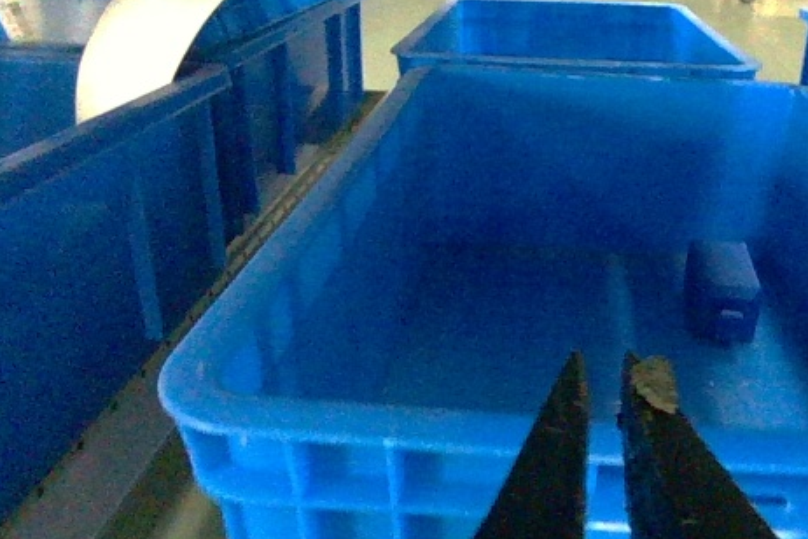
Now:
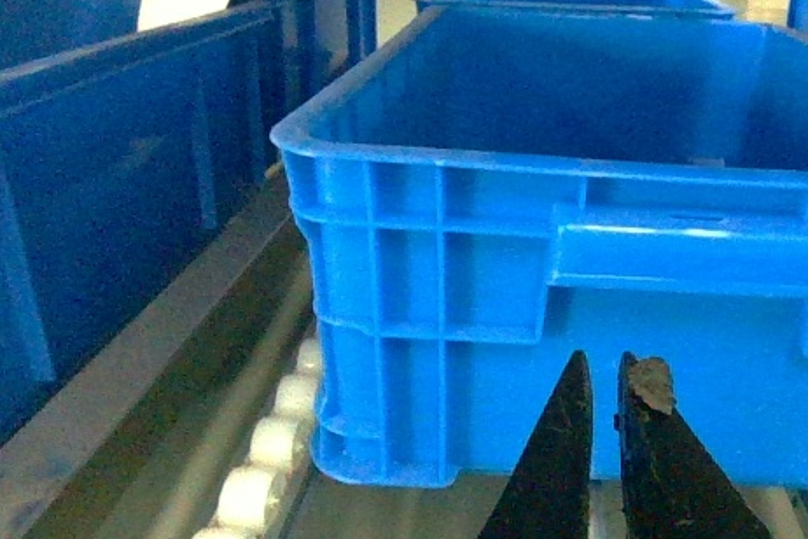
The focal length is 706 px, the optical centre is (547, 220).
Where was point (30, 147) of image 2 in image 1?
out of view
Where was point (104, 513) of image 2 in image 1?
out of view
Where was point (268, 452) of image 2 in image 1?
out of view
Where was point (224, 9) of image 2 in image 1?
[170, 84]
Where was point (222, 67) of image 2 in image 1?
[169, 151]
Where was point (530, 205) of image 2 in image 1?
hidden
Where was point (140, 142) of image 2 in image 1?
[56, 268]
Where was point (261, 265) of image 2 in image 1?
hidden
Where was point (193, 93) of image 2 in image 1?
[129, 191]
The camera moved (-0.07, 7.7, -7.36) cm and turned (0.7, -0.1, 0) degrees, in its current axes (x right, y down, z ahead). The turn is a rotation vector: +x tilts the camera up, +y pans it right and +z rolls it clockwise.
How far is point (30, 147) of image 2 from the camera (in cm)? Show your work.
In image 1: out of view, so can't triangulate
Depth ≈ 33.1 cm
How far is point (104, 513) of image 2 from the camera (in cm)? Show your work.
In image 1: out of view, so can't triangulate
Depth ≈ 31.5 cm
